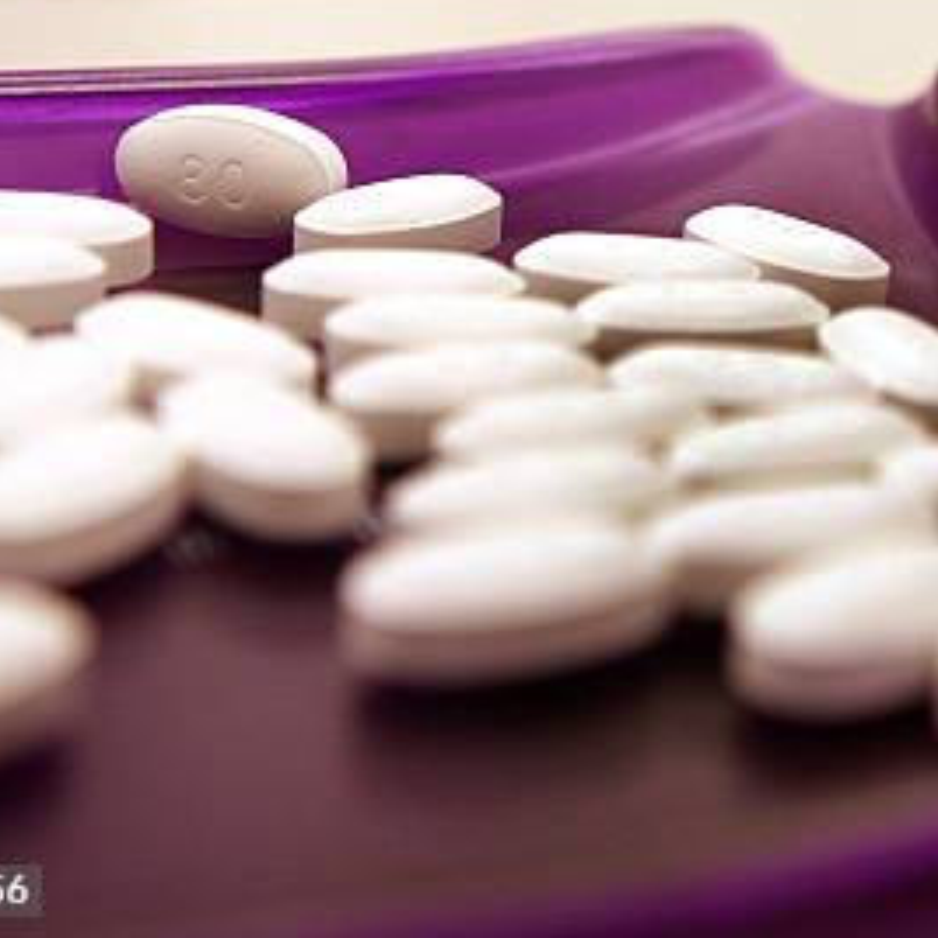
Question: Edge to edge, how wide is the pill with 80 imprint (mm)? Leave out the unit.
Answer: 10

Question: In the real world, how wide is the white oval tablet at x=502, y=603 (mm)? Leave out the unit.
Answer: 9

Question: Where along the depth axis is the pill with 80 imprint, counting from the camera (mm)? Leave out the unit.
Answer: 298

Question: Can you tell how far the white oval tablet at x=502, y=603 is from the camera (mm)? Leave out the unit.
Answer: 231

